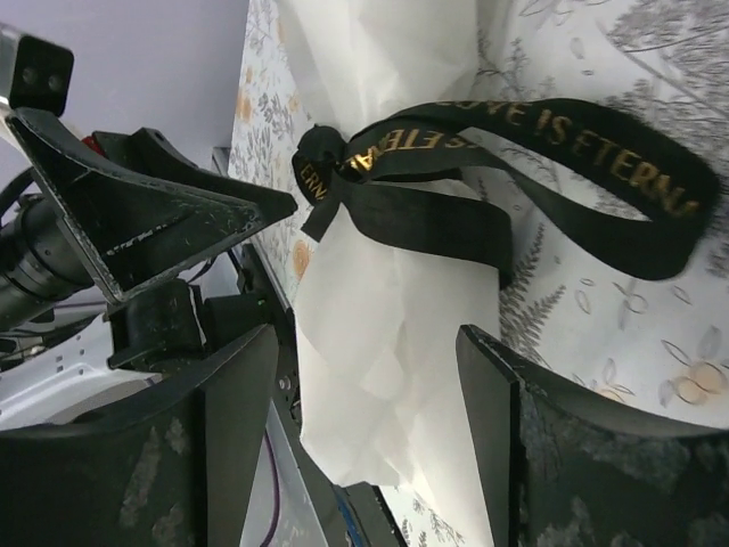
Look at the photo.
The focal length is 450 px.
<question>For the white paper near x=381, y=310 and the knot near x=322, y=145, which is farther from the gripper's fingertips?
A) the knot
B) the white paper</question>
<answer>A</answer>
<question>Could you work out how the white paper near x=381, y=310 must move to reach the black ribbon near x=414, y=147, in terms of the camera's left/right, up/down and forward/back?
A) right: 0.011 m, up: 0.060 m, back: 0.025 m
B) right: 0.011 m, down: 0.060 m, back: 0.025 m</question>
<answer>A</answer>
